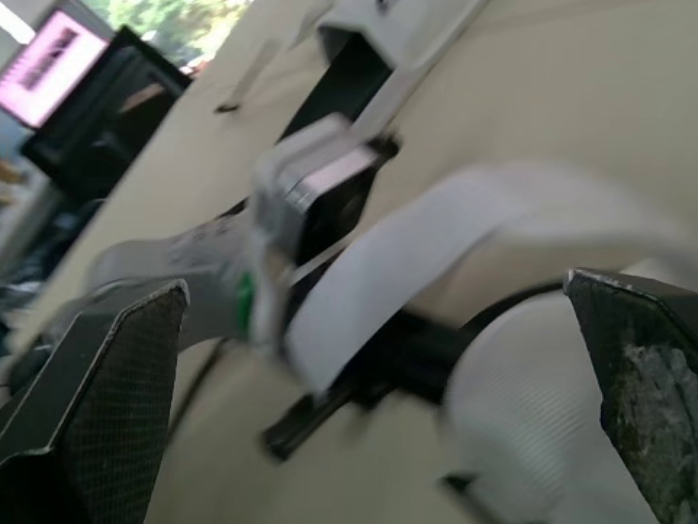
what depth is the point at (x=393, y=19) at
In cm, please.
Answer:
~39.7 cm.
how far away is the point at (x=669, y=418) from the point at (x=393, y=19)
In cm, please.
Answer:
~37.5 cm.
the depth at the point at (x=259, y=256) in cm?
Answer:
~23.3 cm.
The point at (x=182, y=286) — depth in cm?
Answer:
~10.5 cm.
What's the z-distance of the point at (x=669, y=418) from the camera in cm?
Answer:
~7.5 cm.
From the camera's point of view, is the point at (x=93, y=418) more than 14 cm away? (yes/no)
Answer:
No.
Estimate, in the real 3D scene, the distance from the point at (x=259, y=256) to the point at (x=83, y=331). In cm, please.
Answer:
~15.9 cm.
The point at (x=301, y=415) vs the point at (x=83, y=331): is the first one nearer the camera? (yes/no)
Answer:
No.
